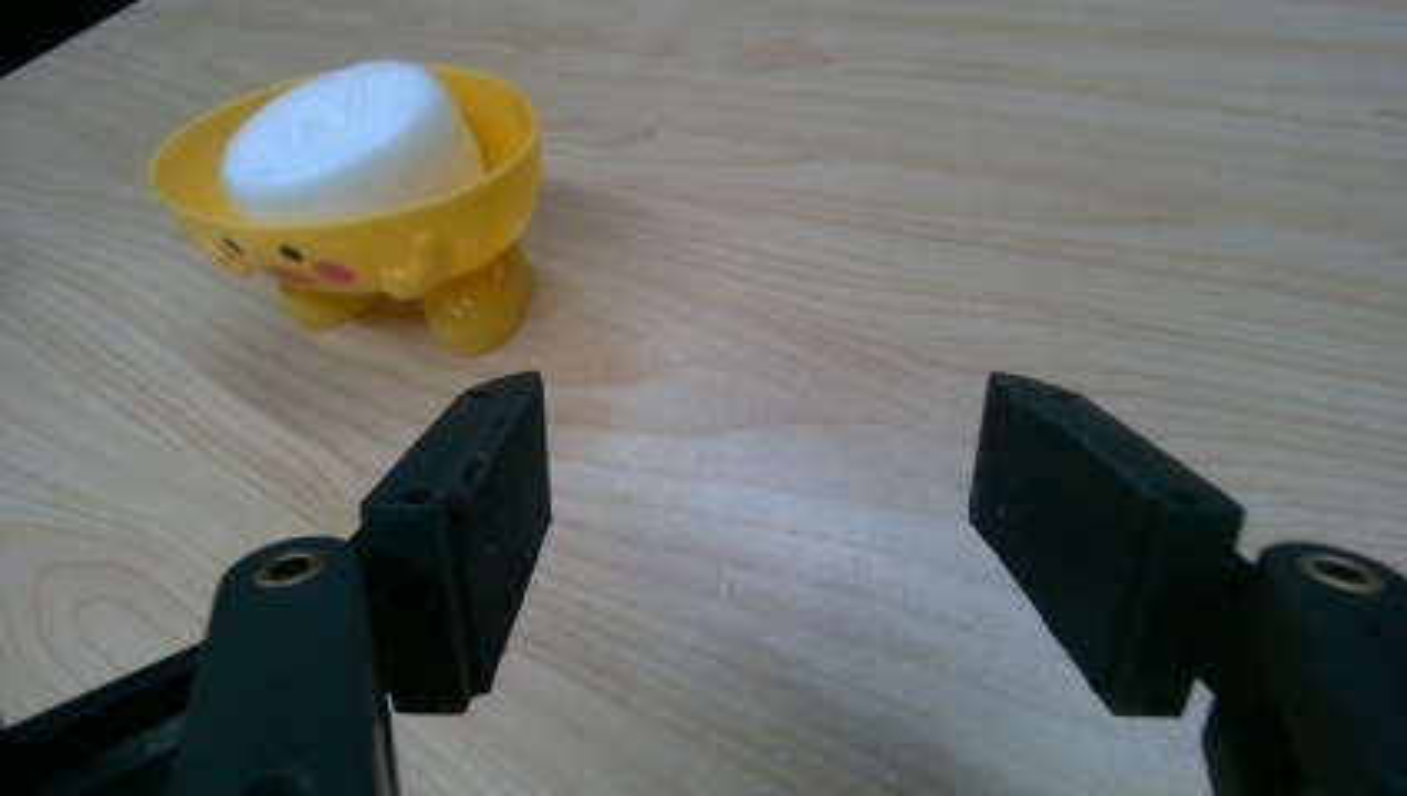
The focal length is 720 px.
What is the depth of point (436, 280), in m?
0.188
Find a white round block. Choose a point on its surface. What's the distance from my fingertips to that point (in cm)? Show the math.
Where the fingertips would meet: at (758, 453), depth ≈ 11.2 cm
White round block: at (346, 140), depth ≈ 17.8 cm
Ahead = object depth - fingertip depth = 17.8 - 11.2 = 6.6 cm
Right of the fingertips ≈ -9.7 cm
Down from the fingertips ≈ -7.3 cm
Straight-line distance = sqrt(ahead^2 + right^2 + down^2) = sqrt(6.6^2 + (-9.7)^2 + (-7.3)^2) = 13.8 cm
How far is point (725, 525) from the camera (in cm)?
16.6
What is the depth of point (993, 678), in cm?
13.6
